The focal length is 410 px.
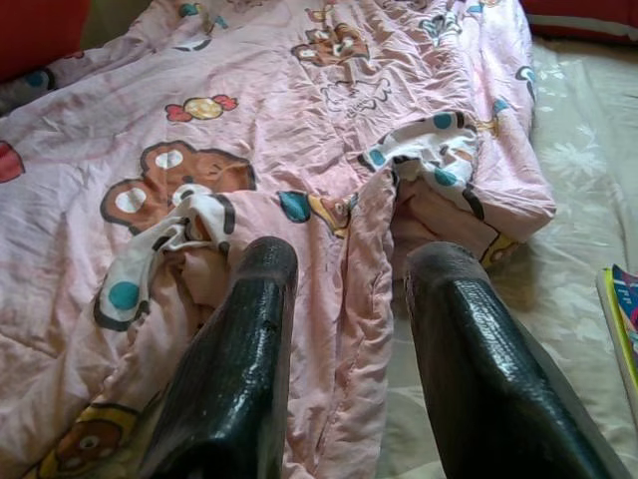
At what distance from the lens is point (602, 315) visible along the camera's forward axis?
1.486 ft

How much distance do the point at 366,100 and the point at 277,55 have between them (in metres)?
0.249

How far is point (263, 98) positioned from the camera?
0.724 m

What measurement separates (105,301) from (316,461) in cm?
23.2

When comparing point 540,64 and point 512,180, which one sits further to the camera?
point 540,64

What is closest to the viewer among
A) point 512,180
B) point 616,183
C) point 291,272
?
point 291,272

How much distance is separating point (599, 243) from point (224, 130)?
57.0 centimetres

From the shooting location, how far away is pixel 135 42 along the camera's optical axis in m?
0.804

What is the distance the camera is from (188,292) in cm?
38.9

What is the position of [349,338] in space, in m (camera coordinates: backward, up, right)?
(-0.379, -0.096, 0.025)

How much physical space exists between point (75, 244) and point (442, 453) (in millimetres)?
504

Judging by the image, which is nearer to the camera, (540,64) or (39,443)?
(39,443)

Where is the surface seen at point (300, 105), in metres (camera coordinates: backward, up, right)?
(-0.716, 0.235, -0.040)

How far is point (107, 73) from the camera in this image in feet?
2.200

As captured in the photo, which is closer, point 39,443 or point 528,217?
point 39,443

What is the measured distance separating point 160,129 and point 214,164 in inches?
5.11

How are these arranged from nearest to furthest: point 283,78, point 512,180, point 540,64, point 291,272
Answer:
point 291,272
point 512,180
point 283,78
point 540,64

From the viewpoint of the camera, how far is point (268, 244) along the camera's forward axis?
9.9cm

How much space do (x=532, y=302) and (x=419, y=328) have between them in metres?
0.441

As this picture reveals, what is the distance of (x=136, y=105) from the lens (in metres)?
0.660

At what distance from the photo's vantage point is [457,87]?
29.26 inches

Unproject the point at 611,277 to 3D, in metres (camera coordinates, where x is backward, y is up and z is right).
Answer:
(-0.460, -0.047, 0.333)

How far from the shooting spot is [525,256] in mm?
514
